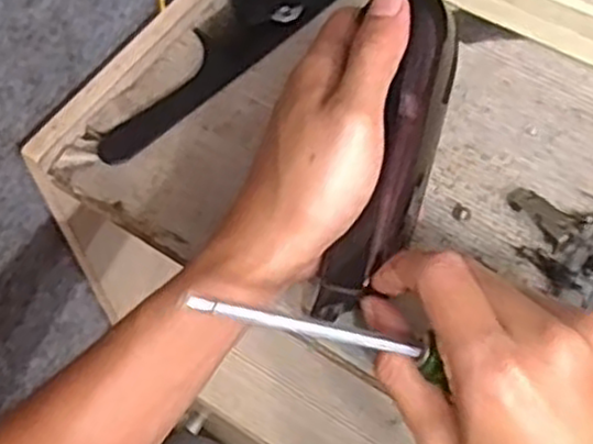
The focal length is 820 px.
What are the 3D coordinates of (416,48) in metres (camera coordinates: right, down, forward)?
(0.054, -0.078, 0.371)

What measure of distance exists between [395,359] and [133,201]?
17.4cm

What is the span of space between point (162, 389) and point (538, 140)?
23.9 cm

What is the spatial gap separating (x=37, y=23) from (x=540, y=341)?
28.6 centimetres

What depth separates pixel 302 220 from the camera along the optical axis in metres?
0.349

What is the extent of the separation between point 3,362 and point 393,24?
345 mm

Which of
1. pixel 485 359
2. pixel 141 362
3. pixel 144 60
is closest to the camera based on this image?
pixel 485 359

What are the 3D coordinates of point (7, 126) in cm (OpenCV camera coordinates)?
(-15.1, -4.9, 42.9)

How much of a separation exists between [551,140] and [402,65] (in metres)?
0.122

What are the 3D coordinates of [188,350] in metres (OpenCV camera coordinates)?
(-0.048, 0.057, 0.362)

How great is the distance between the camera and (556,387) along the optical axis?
0.287m

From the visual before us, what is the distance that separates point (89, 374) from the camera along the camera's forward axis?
35.6 cm

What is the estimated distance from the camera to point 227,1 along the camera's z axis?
0.499m

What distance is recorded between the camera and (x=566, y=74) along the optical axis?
464mm

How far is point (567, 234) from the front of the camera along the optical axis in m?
0.397

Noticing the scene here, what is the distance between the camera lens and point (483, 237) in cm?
41.5

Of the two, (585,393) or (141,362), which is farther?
(141,362)

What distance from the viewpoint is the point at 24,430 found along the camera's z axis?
354mm

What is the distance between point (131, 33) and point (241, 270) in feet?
0.640

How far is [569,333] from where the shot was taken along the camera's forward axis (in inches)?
11.53

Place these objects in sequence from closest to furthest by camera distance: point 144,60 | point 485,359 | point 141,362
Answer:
point 485,359 → point 141,362 → point 144,60
